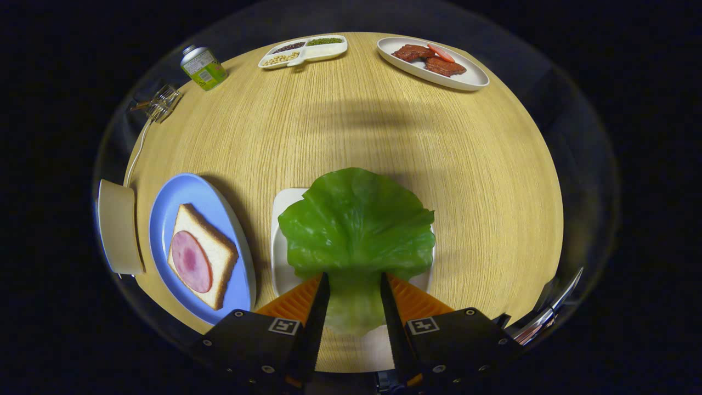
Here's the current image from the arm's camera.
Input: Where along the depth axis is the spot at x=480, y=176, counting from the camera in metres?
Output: 0.165
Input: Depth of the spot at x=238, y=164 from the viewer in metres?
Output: 0.177
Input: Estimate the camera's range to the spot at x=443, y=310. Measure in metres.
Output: 0.076
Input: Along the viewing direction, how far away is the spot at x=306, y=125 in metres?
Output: 0.180
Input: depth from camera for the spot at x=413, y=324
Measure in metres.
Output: 0.063
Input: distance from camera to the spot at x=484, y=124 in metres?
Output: 0.173
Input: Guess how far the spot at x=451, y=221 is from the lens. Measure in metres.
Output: 0.164
